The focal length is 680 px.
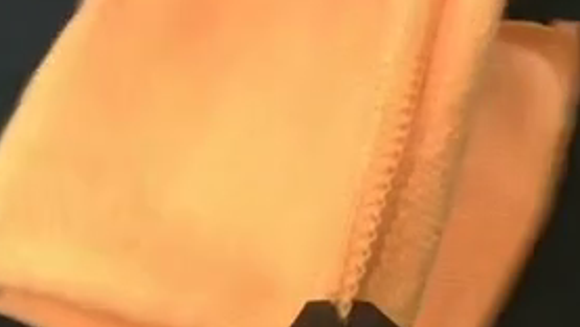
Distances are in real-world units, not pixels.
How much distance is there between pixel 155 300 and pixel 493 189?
10.3 cm

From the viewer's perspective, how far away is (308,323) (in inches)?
3.75

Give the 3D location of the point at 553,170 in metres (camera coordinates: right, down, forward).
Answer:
(0.079, 0.002, 0.203)

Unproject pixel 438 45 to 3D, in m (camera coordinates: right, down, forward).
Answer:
(0.031, -0.024, 0.145)

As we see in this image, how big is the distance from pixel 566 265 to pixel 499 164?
0.117ft

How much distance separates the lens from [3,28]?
12.03 inches

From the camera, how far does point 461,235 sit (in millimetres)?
197

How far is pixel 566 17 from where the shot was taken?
0.229 m

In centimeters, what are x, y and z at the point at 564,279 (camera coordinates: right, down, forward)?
(7.6, 3.2, 18.6)

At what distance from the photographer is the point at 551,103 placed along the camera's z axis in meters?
0.211

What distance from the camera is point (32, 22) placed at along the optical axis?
30.2 cm

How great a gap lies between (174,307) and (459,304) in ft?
0.261

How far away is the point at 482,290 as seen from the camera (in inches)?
7.44

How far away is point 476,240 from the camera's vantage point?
0.642 ft

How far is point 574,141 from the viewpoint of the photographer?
0.206 metres
